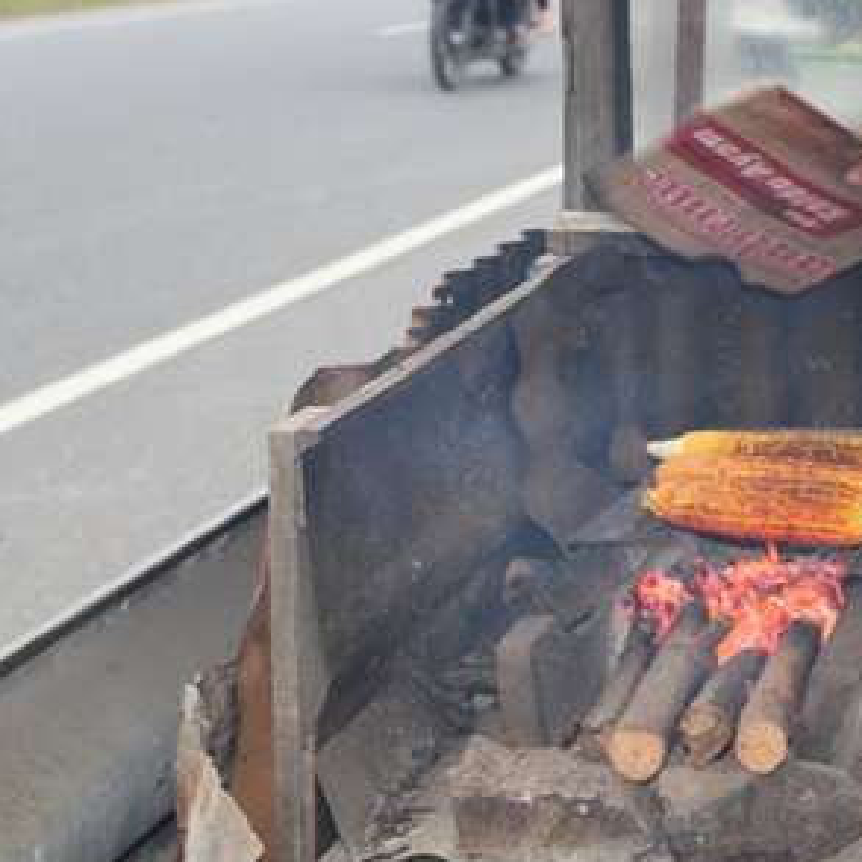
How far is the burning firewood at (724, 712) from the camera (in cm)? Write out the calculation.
Edge pixels: (746, 650), (701, 763)
True size ~ 13.0 cm
Apparent size = sqrt((746 - 701)**2 + (763 - 650)**2) = 122 px
Focal length ~ 2350 px
Depth = focal length * true size / apparent size = 2350 * 13.0 / 122 = 250.4 cm
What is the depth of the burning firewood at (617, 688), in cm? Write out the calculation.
Edge pixels: (649, 622), (586, 755)
True size ~ 16.8 cm
Apparent size = sqrt((649 - 586)**2 + (755 - 622)**2) = 147 px
Depth = focal length * true size / apparent size = 2350 * 16.8 / 147 = 268.6 cm
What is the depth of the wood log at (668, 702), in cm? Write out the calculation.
Edge pixels: (711, 618), (620, 776)
True size ~ 20.2 cm
Apparent size = sqrt((711 - 620)**2 + (776 - 618)**2) = 182 px
Depth = focal length * true size / apparent size = 2350 * 20.2 / 182 = 260.8 cm
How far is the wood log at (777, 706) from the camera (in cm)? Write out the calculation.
Edge pixels: (799, 620), (754, 774)
True size ~ 17.4 cm
Apparent size = sqrt((799 - 754)**2 + (774 - 620)**2) = 160 px
Depth = focal length * true size / apparent size = 2350 * 17.4 / 160 = 255.6 cm
